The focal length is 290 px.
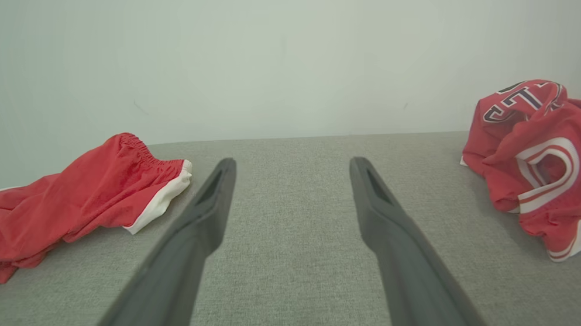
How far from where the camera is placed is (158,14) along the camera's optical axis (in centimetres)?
54.9

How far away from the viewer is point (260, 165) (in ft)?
1.303

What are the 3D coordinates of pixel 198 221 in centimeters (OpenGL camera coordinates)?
(-2.6, -1.7, -7.9)

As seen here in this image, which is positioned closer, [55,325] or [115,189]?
[55,325]

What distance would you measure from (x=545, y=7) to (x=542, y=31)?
48mm

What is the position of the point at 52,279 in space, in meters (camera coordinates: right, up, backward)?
(-0.217, -0.107, -0.248)

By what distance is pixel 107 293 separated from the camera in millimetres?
232

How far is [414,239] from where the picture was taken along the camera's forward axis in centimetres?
7.4

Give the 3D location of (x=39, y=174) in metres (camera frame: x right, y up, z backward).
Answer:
(-0.651, -0.030, -0.702)

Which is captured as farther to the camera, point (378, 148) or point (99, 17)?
point (99, 17)

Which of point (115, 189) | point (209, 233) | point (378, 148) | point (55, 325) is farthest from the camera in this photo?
point (378, 148)

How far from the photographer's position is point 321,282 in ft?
0.771

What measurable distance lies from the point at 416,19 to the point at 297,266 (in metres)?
0.557

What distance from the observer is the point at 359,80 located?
62.0 centimetres

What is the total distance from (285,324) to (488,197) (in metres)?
0.265

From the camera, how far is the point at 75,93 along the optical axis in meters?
0.613

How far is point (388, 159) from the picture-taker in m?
0.403

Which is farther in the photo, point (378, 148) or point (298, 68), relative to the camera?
point (298, 68)

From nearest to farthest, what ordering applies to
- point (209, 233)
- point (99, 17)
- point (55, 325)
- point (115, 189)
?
point (209, 233) → point (55, 325) → point (115, 189) → point (99, 17)

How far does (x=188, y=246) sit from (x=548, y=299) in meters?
0.282

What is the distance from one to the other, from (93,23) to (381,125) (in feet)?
2.154

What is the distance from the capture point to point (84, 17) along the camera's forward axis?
544 mm

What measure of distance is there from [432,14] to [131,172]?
0.612 m
